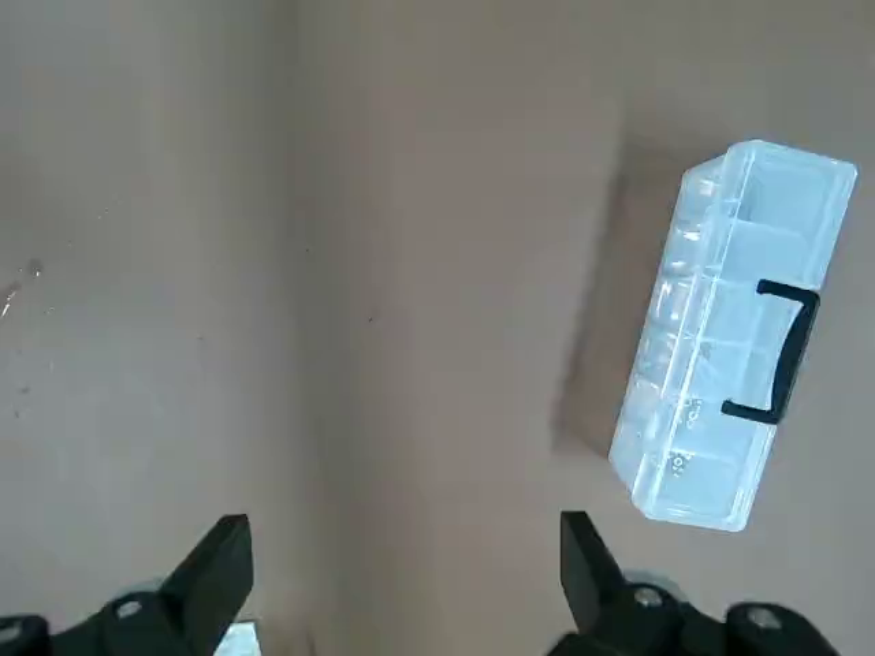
- How far apart are the fingertips and the box located at (725,410)?
- 17.4 in, roughly.
